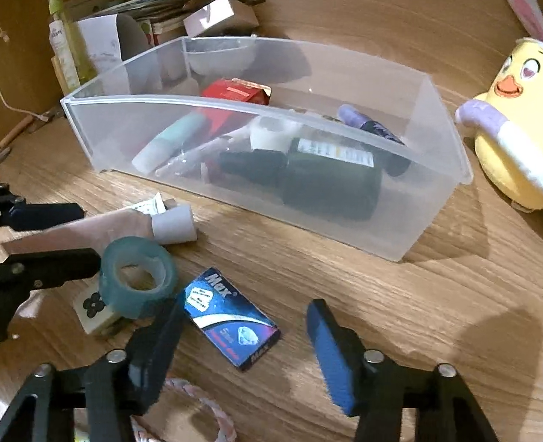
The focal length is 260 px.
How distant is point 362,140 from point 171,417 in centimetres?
14.3

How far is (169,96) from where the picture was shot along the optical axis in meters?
0.117

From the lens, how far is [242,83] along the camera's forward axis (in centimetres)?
22.9

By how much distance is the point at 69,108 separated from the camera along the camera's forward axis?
0.141 metres

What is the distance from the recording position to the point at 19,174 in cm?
20.9

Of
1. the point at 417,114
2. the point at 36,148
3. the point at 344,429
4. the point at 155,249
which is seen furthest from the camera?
the point at 36,148

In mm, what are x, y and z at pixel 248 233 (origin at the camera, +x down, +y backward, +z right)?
(8, -157, -14)

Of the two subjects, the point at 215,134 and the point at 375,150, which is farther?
the point at 215,134

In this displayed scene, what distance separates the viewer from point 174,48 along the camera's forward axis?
0.746 ft

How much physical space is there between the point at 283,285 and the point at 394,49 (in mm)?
314

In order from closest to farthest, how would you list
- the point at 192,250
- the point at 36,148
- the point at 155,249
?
the point at 155,249 < the point at 192,250 < the point at 36,148

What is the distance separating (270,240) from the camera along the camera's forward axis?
154 mm

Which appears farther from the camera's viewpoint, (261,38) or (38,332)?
(261,38)

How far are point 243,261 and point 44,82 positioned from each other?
0.514m

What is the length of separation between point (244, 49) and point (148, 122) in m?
0.153

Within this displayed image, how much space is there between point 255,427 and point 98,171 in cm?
22.8

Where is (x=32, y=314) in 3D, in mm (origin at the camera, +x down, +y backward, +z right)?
(59, -110, -154)

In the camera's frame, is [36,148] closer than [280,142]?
No

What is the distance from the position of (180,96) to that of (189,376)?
0.135 m

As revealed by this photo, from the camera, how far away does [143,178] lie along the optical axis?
7.49 inches

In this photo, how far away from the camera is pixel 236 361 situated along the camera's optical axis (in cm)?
10.3

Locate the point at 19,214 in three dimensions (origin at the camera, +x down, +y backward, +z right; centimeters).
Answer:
(-0.8, -10.5, -15.2)

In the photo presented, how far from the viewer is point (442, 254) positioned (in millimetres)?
150
